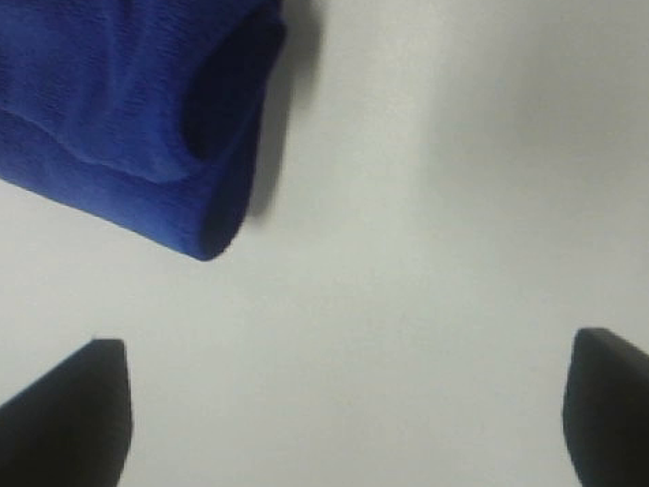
- the spot at x=45, y=248 observed depth: 26 centimetres
- farther object (the spot at x=212, y=360 | the spot at x=104, y=356): the spot at x=212, y=360
- 3D dist the spot at x=45, y=248 to the spot at x=93, y=90: 10 centimetres
- the spot at x=382, y=153 distance from viewpoint: 19 centimetres
- distance from the spot at x=212, y=360 to the spot at x=571, y=231: 13 centimetres
- true distance the spot at x=104, y=356 to the spot at x=607, y=149: 13 centimetres
- the spot at x=607, y=149 distance from viewpoint: 17 centimetres
